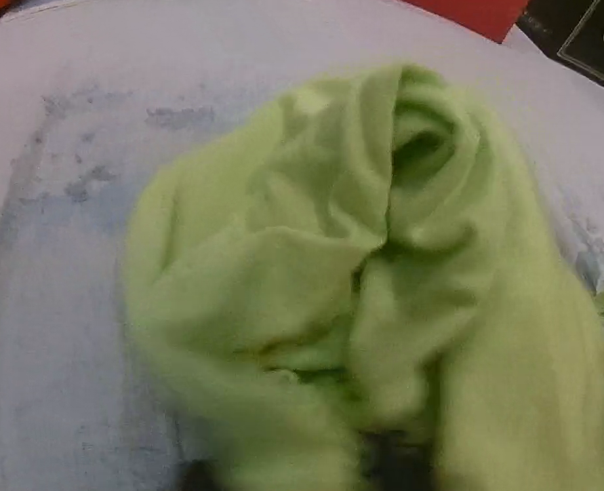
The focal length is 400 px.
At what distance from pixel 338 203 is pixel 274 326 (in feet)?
0.112

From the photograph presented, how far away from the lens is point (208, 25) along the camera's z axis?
26.4cm

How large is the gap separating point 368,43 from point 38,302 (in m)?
0.276

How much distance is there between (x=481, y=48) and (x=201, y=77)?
27.4 centimetres

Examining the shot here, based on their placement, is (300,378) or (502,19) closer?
(300,378)

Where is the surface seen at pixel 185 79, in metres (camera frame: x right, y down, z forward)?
(-0.068, -0.102, 0.220)

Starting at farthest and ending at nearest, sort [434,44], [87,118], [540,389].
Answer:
[434,44] → [87,118] → [540,389]

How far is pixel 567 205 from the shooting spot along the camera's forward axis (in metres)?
0.225

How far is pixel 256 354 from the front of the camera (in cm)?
9.5

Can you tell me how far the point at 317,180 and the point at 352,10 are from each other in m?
0.291

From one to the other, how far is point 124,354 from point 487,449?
118 mm

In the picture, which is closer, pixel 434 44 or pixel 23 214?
pixel 23 214

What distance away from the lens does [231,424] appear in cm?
8.7

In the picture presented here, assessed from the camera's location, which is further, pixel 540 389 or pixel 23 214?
pixel 23 214

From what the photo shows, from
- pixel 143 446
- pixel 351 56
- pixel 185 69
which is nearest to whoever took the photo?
pixel 143 446

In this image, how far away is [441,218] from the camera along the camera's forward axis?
90 mm

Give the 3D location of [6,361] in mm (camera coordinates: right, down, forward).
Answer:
(-113, 37, 118)

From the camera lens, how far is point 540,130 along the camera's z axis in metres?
0.270

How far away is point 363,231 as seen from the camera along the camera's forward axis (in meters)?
0.097

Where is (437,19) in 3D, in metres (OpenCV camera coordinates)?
(0.135, -0.240, 0.353)

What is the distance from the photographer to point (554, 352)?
0.083 metres

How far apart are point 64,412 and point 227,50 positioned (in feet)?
0.754

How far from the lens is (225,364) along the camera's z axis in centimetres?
9.3
